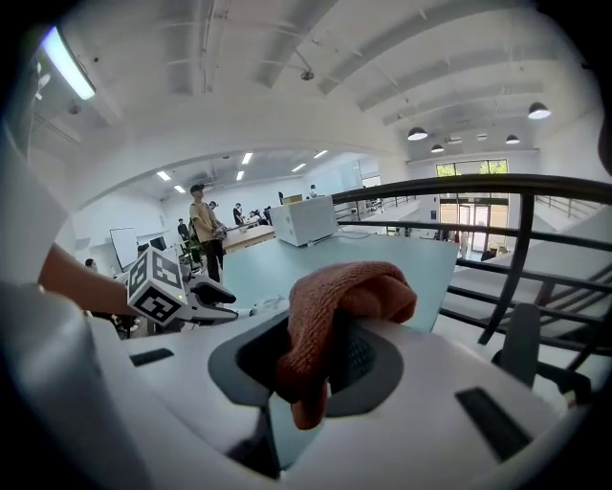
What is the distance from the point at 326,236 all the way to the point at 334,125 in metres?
3.737

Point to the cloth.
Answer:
(335, 307)

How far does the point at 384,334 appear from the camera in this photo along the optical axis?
62 mm

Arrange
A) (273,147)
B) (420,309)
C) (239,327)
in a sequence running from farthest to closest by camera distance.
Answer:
1. (273,147)
2. (420,309)
3. (239,327)

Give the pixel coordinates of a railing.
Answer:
(520, 237)

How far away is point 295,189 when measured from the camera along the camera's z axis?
18.484 ft

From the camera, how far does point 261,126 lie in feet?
7.576

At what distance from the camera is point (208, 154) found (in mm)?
1936

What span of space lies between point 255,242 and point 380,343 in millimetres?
1670

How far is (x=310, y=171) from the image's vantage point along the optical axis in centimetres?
557.3

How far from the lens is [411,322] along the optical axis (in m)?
0.228

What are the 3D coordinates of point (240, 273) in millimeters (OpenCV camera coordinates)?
(-322, 160, 633)

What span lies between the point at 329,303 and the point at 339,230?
965 millimetres

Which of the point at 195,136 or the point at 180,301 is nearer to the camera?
the point at 180,301

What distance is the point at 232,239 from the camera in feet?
5.806

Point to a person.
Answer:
(207,230)

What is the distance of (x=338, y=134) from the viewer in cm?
328.1

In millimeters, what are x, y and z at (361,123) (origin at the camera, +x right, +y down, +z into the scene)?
(1642, -3578, 3613)

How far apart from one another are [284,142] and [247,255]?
273.1cm

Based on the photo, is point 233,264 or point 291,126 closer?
point 233,264
